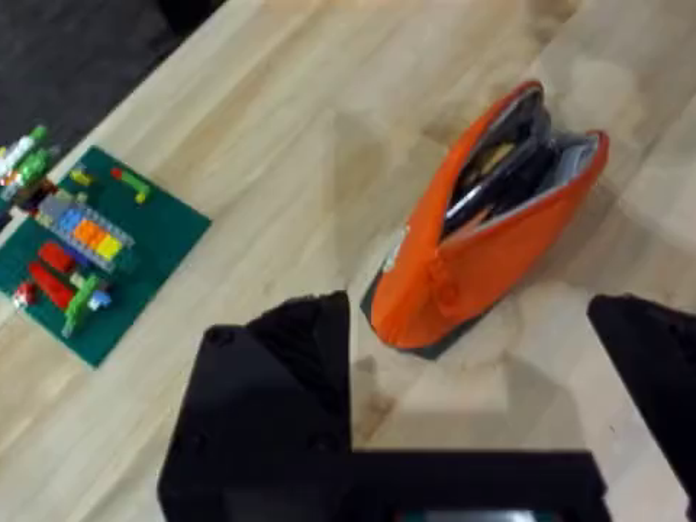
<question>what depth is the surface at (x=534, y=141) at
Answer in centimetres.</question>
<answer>It's about 43.4 cm away.</answer>
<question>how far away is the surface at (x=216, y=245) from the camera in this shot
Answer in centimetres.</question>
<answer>48.0 cm or so.</answer>
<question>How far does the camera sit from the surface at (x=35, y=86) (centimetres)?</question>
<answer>Roughly 172.8 cm.</answer>
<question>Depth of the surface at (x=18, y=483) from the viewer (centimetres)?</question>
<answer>The depth is 42.3 cm.</answer>
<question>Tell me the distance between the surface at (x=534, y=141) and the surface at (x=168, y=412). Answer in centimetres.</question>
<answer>Roughly 37.3 cm in a straight line.</answer>
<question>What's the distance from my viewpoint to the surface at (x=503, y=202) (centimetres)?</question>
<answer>It's about 42.1 cm away.</answer>
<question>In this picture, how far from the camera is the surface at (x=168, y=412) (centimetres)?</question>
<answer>Depth: 43.1 cm.</answer>
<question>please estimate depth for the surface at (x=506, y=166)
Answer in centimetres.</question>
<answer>Roughly 43.0 cm.</answer>
